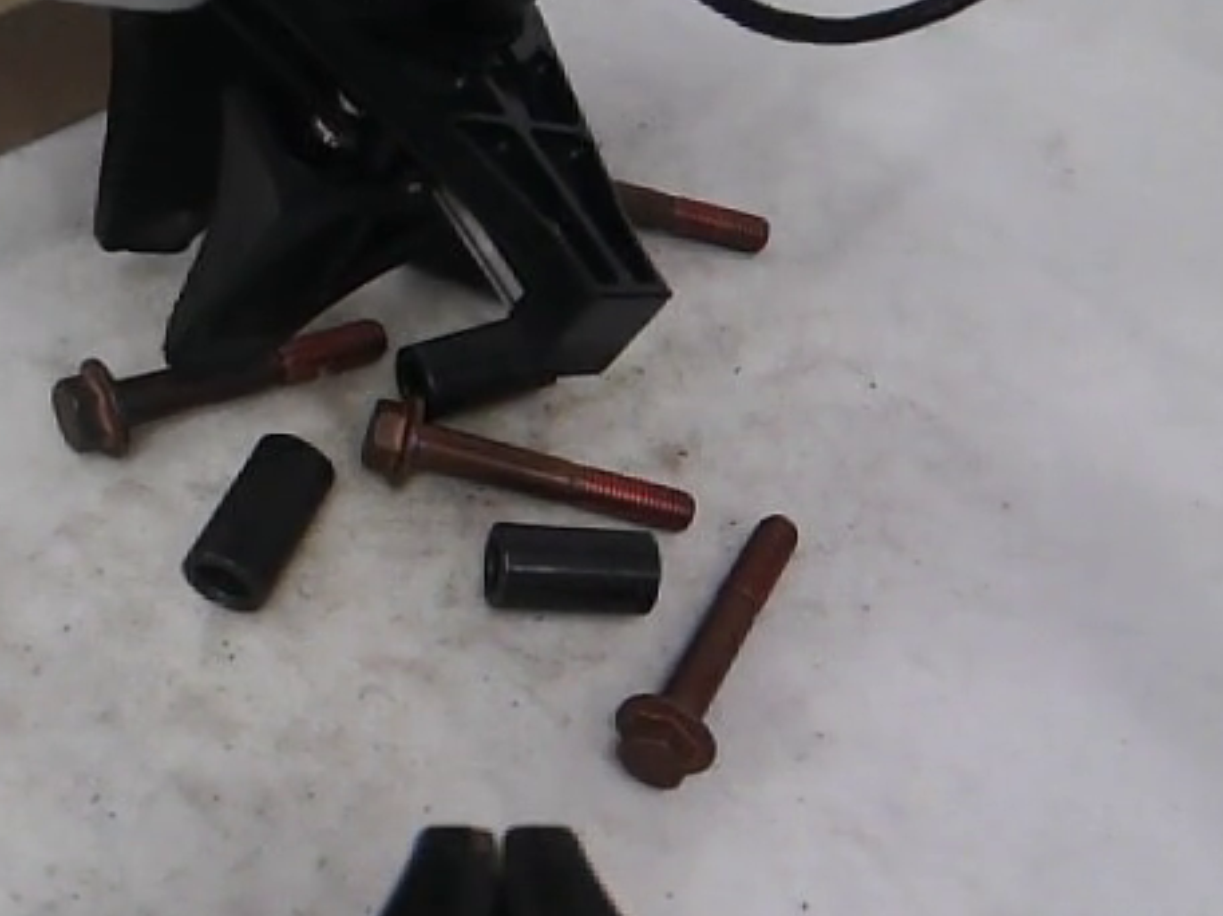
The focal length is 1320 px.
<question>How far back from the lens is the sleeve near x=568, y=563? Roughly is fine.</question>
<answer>27 centimeters</answer>
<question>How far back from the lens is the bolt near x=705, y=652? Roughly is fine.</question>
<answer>27 centimeters</answer>
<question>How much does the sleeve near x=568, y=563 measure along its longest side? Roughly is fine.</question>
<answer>4 centimeters</answer>
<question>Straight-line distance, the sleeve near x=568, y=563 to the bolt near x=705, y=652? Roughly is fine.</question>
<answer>3 centimeters</answer>
